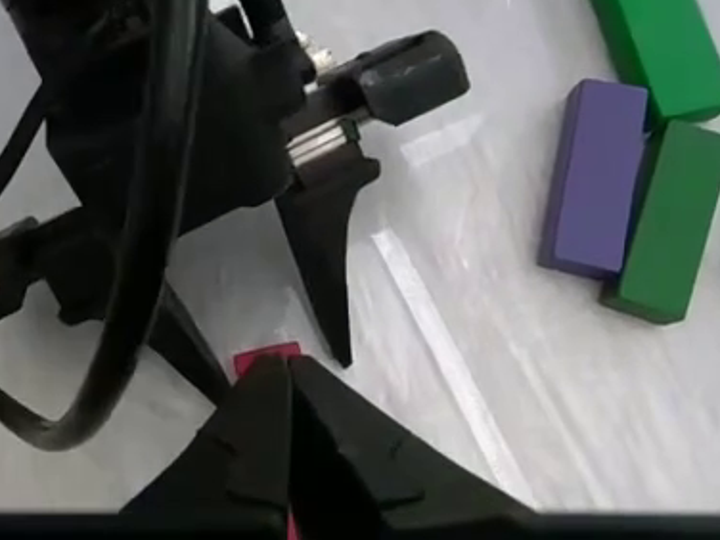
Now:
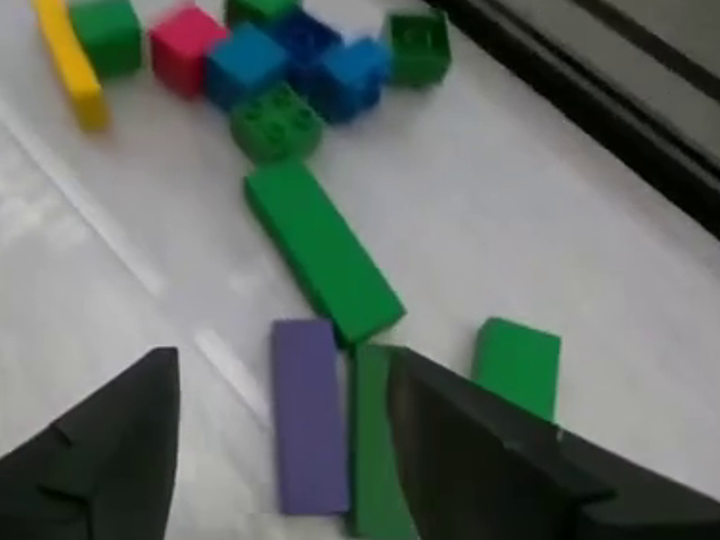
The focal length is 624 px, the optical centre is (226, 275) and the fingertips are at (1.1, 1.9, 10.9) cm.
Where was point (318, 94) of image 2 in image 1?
out of view
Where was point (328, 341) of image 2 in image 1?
[639, 110]
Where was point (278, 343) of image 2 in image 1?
[582, 101]
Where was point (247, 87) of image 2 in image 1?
out of view
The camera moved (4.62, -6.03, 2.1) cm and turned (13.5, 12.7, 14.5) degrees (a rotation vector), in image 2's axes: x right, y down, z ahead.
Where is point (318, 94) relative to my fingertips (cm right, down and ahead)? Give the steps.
Same point in image 1: out of view, so can't triangulate
Depth ≈ 30.8 cm
Right of the camera = (x - centre x) × depth / focal length = (318 - 226) × 30.8 / 624 = 4.5 cm
Down from the camera = (y - centre y) × depth / focal length = (94 - 275) × 30.8 / 624 = -8.9 cm
Offset = (right, down, depth) - fingertips = (4.5, -8.9, 30.8) - (1.1, 1.9, 10.9) = (3.4, -10.8, 19.9) cm
Would the fingertips close on that exact spot? no
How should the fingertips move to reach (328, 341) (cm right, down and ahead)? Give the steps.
Same point in image 1: (639, 110)
Lens distortion: small
Corrected for the turn = (639, 110) rotated by (-13.5, -12.7, -14.5) degrees = (423, 201)
Shift in y = 201 - 341 = -140 px
Pixels from centre = 201 - 275 = -74 px
Depth = (focal length × move down - pixels from centre × move ahead) / shift = (624 × (-6.03) - (-74) × 2.1) / (-140) = (-3762.72 - (-155.4)) / (-140) = -3607.32 / (-140) = 25.8 cm
Right of the camera = (x - centre x) × depth / focal length = (328 - 226) × 25.8 / 624 = 4.2 cm
Down from the camera = (y - centre y) × depth / focal length = (341 - 275) × 25.8 / 624 = 2.7 cm
Offset = (right, down, depth) - fingertips = (4.2, 2.7, 25.8) - (1.1, 1.9, 10.9) = (3.1, 0.8, 14.9) cm
Would the fingertips close on that exact spot? no
